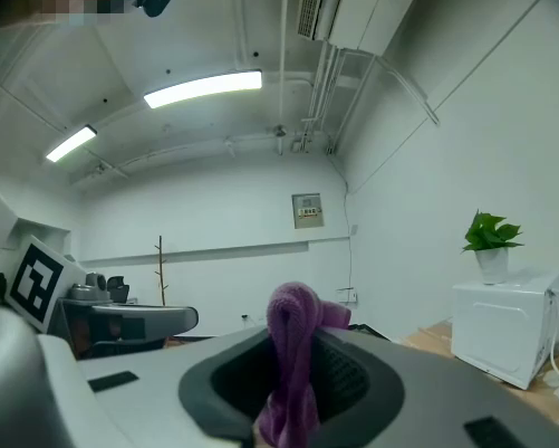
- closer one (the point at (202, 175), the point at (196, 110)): The point at (196, 110).
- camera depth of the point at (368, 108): 1.72 meters.
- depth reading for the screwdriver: Not in this picture.
